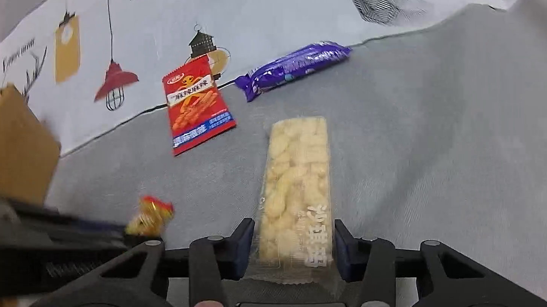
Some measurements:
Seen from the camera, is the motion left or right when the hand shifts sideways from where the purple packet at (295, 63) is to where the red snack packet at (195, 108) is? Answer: left
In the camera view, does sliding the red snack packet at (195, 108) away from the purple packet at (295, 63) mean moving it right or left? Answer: left
